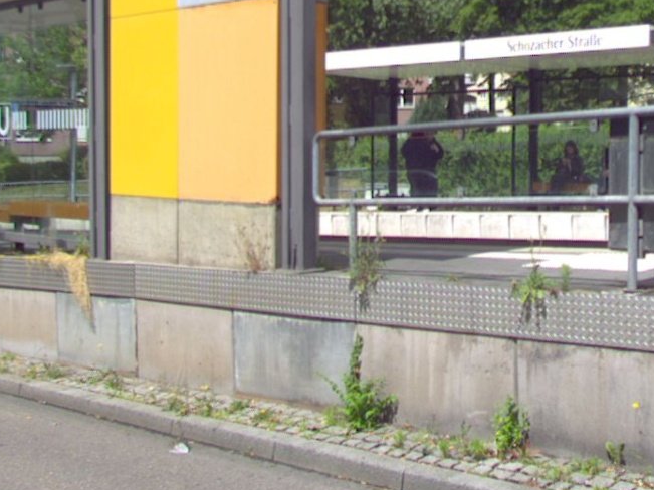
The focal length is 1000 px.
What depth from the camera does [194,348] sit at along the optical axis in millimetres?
7296

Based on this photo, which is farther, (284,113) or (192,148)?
(192,148)

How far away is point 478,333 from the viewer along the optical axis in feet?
17.6

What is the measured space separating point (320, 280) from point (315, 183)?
60 centimetres

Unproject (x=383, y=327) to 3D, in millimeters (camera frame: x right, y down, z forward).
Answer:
(339, 470, 5927)

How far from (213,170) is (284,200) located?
723 millimetres

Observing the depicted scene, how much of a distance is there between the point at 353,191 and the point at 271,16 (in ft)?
4.28

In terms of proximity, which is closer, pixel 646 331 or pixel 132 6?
pixel 646 331

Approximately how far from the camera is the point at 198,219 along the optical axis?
285 inches

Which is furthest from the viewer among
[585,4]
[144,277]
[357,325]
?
[585,4]

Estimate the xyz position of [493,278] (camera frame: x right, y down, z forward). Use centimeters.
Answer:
(96, 19, 572)

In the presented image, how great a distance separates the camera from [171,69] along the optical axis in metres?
7.42

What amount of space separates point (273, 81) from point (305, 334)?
161 cm

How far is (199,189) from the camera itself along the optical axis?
23.7 ft

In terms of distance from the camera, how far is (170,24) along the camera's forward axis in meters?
7.34

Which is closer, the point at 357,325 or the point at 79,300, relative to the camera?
the point at 357,325

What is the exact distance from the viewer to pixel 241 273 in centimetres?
686

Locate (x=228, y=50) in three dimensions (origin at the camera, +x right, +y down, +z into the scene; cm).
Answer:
(-66, -130, 688)

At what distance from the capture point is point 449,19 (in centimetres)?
3579

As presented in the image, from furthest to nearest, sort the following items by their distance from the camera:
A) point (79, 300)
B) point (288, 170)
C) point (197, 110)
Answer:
1. point (79, 300)
2. point (197, 110)
3. point (288, 170)

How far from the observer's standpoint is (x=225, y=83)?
6.97 metres

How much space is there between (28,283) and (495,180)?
75.6 feet

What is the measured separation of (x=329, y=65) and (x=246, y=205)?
1084 mm
